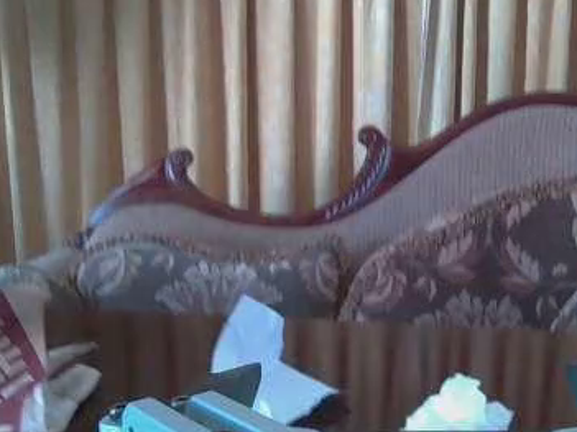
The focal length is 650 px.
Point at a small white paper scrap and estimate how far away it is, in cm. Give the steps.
Position in the image: (253, 330)
Edges: (223, 325), (316, 403)
Apparent span = √((316 − 223)² + (403 − 325)²) = 121 px
True span ≈ 9.7 cm
Distance = focal length × true span ÷ apparent span = 650 × 9.7 ÷ 121 = 52.1 cm
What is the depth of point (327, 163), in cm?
239.8
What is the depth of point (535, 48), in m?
2.316
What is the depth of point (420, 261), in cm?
159.4
